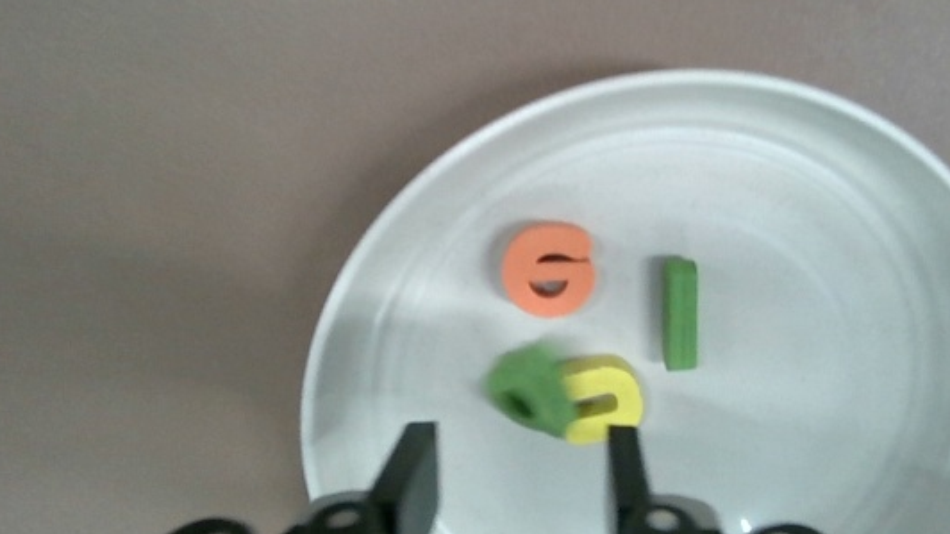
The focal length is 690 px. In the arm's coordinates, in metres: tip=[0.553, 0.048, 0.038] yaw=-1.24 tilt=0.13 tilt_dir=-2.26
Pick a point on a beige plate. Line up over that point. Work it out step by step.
Beige plate: pixel (834, 320)
Where the gripper would land: (523, 401)
Gap right in the picture ≈ 0.092 m
Gap up in the picture ≈ 0.018 m
Picture right, in the arm's axes = (cos(yaw), sin(yaw)) = (cos(-1.24), sin(-1.24)) = (0.325, -0.946)
Picture up, in the arm's axes = (-sin(yaw), cos(yaw)) = (0.946, 0.325)
Move = gap right * picture right + gap up * picture up = 0.092 * (0.325, -0.946) + 0.018 * (0.946, 0.325) = (0.047, -0.081) m
Target = tip + move = (0.553, 0.048) + (0.047, -0.081) = (0.600, -0.033) m
Distance to move = sqrt(0.047^2 + (-0.081)^2) = 0.094 m
Lined up to begin with (within 0.02 m)? 0.094 >= 0.02, so no
